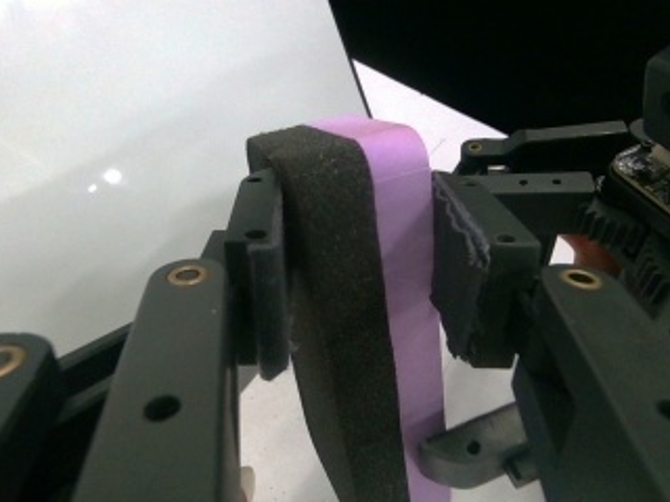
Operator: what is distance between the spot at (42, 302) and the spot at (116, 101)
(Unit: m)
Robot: 0.075 meters
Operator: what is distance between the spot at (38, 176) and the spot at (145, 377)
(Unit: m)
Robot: 0.121 meters
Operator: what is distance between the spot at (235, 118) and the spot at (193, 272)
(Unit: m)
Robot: 0.145 meters
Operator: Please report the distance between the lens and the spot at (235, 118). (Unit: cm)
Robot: 20.6 centimeters
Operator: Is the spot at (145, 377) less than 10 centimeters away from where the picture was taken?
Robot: yes
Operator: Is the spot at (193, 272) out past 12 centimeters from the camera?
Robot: no
